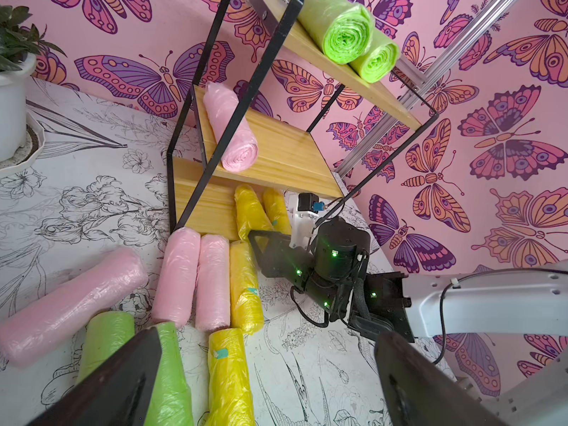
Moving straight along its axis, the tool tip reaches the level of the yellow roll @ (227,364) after 5 in.
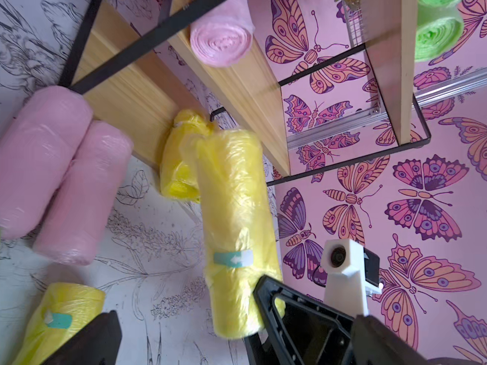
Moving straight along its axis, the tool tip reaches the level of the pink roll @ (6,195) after 4 in.
